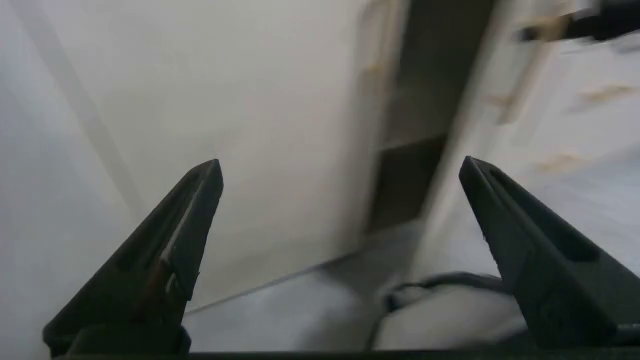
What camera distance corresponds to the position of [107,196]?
1.432 ft

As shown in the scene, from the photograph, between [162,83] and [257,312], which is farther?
[257,312]

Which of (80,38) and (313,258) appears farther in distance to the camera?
(313,258)

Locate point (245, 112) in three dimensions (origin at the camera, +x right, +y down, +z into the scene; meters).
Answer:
(-0.094, -0.094, 0.422)

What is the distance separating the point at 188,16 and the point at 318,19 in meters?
0.138

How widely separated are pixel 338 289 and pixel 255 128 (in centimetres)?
53.2

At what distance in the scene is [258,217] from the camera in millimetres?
587

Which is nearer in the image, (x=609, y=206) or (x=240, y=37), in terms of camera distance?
(x=240, y=37)

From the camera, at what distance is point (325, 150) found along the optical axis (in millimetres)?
531

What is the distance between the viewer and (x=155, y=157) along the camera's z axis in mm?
419

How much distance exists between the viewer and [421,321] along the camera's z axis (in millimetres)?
555

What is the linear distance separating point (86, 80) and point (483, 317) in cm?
67.1

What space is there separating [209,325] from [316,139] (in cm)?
52.3

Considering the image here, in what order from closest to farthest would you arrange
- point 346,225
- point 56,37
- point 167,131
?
1. point 56,37
2. point 167,131
3. point 346,225

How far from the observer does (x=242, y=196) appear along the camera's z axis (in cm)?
53.1

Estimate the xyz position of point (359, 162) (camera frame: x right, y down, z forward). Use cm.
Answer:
(7.5, -4.0, 59.2)

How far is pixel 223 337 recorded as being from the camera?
0.733 metres

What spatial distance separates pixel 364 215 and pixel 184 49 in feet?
1.709

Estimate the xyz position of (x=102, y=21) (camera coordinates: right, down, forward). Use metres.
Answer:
(-0.197, -0.149, 0.294)

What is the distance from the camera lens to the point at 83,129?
1.197 feet

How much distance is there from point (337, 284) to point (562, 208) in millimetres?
759

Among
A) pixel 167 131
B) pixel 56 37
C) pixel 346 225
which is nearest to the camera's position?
pixel 56 37

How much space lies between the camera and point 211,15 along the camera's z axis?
323 mm
